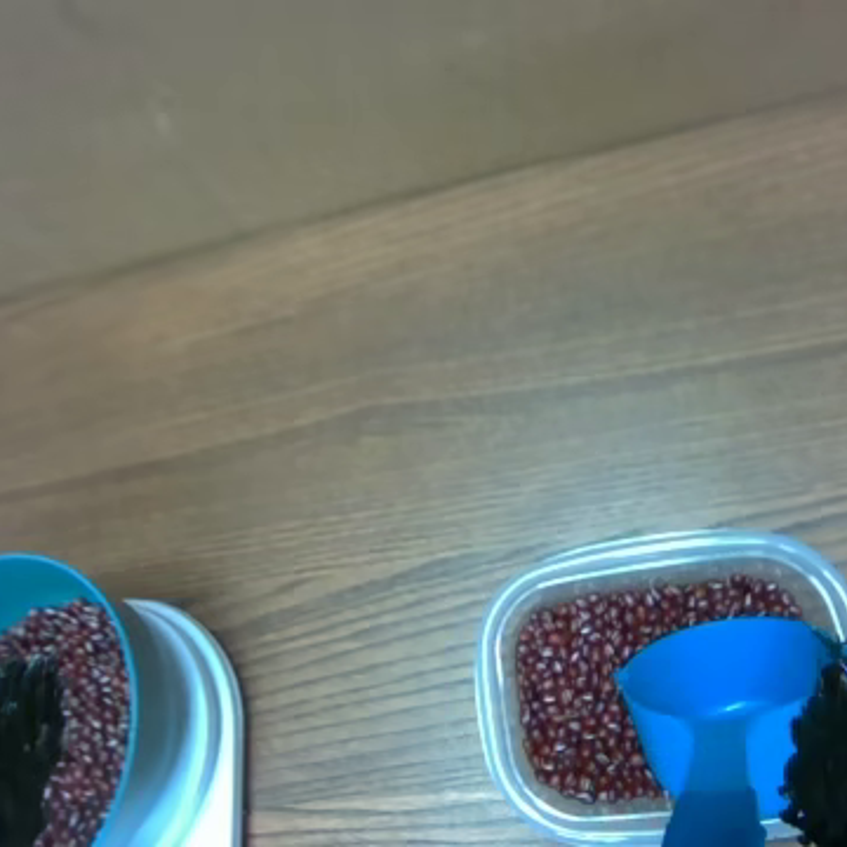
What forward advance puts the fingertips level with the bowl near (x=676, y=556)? 8.1 inches along the approach axis.
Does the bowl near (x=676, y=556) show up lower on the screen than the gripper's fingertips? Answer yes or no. No.
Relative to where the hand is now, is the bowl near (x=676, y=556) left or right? Right, that's it.
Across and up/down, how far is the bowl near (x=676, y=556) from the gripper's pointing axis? The in-plane displacement from the gripper axis to the bowl near (x=676, y=556) amounts to 4.0 inches right and 4.8 inches down.
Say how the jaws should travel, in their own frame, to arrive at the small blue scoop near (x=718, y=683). Shift 4.2 inches right, 5.6 inches down and 6.0 inches forward.
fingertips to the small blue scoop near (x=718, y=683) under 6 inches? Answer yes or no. No.
